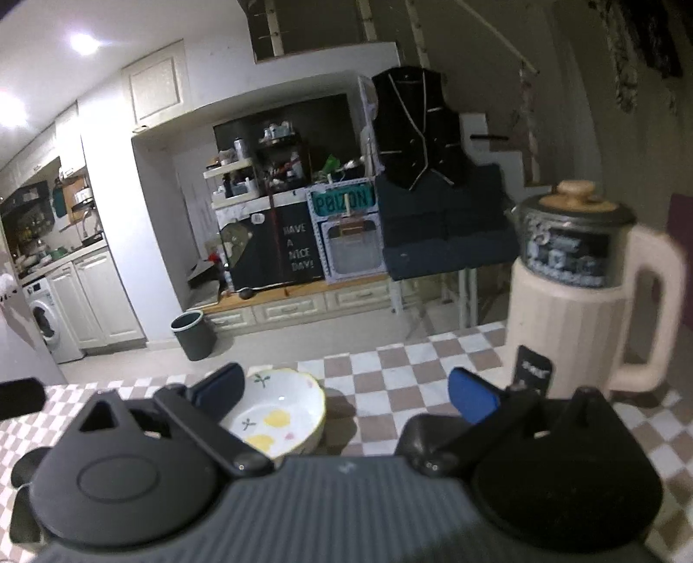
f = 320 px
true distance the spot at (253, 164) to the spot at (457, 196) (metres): 1.21
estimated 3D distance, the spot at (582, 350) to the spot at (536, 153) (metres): 1.95
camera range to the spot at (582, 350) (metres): 0.23
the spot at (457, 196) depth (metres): 1.68
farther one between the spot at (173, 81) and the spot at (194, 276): spot at (194, 276)
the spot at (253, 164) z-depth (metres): 1.78
